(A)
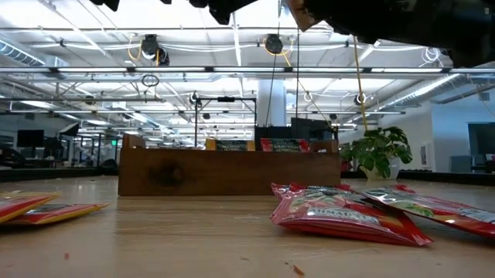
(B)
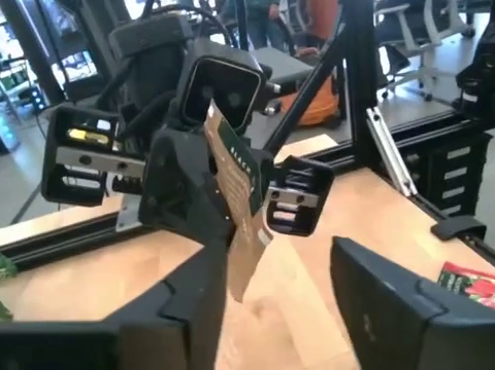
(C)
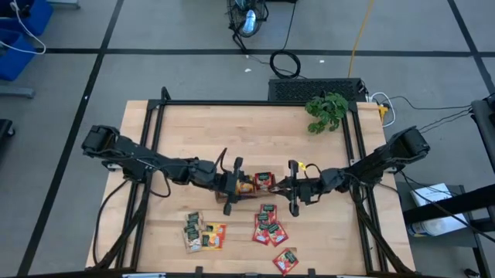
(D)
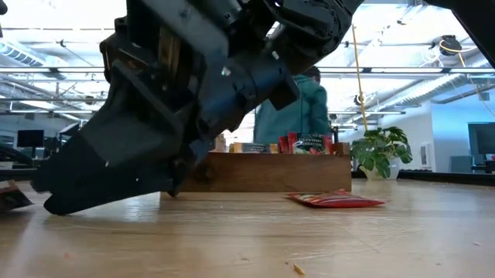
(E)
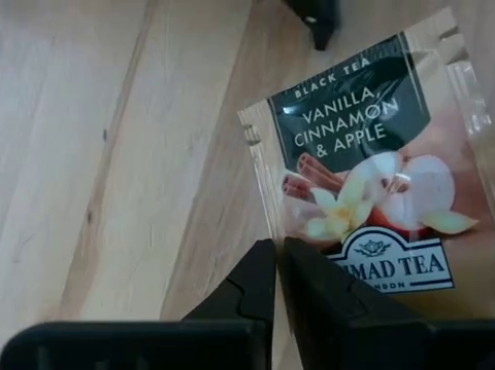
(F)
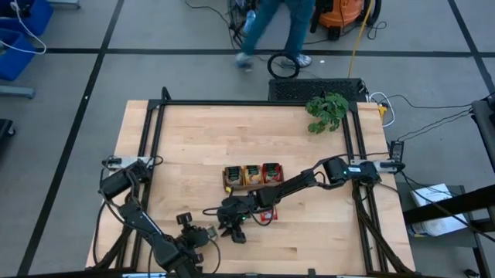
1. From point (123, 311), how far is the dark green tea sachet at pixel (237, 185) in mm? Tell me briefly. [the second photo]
Roughly 78 millimetres in a straight line.
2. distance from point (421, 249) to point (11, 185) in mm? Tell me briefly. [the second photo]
About 3644 millimetres apart.
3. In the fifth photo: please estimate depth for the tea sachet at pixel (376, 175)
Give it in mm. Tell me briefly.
Roughly 101 millimetres from the viewpoint.
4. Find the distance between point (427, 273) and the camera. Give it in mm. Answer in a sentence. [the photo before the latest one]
That's 94 millimetres.
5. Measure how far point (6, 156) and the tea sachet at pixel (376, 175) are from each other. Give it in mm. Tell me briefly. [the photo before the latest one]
Somewhere around 150 millimetres.
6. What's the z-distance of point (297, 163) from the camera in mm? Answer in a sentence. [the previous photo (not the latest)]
It's 109 millimetres away.
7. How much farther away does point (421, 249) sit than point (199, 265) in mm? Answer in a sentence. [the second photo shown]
I'd say 315 millimetres.
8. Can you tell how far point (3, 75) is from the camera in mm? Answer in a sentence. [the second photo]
The camera is 3933 millimetres from point (3, 75).
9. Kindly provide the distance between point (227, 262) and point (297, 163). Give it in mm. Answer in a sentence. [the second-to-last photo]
That's roughly 39 millimetres.
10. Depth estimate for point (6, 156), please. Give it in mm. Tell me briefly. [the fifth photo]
Somewhere near 142 millimetres.
